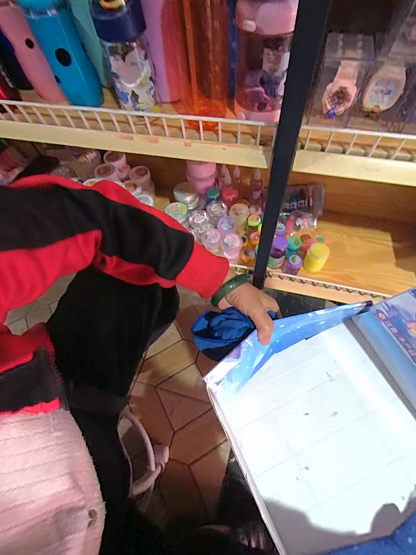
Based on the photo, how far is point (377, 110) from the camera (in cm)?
37.7

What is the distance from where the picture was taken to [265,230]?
0.52 m

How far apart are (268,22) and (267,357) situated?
447 millimetres

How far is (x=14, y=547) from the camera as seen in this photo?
0.552 ft

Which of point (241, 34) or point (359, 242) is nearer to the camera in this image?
point (241, 34)

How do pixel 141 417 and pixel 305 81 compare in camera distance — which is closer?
pixel 305 81

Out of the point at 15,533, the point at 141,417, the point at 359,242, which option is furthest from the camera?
the point at 359,242

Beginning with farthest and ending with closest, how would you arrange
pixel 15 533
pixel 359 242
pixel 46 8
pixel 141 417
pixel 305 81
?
pixel 359 242 > pixel 141 417 > pixel 46 8 > pixel 305 81 > pixel 15 533

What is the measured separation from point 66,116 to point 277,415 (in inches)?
24.24

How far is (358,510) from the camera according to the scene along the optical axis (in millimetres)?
330

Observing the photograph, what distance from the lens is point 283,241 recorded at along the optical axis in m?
0.66

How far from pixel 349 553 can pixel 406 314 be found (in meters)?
0.31

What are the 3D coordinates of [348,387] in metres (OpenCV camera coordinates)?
(0.213, 0.168, 0.380)

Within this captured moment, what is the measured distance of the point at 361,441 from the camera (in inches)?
14.10

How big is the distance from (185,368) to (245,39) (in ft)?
2.30

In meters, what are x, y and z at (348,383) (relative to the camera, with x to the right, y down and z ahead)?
(0.214, 0.163, 0.383)

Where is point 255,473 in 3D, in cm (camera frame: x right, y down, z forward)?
(6.7, 27.9, 35.4)

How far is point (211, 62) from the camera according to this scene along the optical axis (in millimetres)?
417

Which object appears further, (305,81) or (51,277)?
(305,81)

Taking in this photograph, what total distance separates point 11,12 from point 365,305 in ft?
2.26

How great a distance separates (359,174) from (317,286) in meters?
0.37

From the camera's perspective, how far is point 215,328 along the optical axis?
379mm

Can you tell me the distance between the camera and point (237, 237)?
2.230 feet
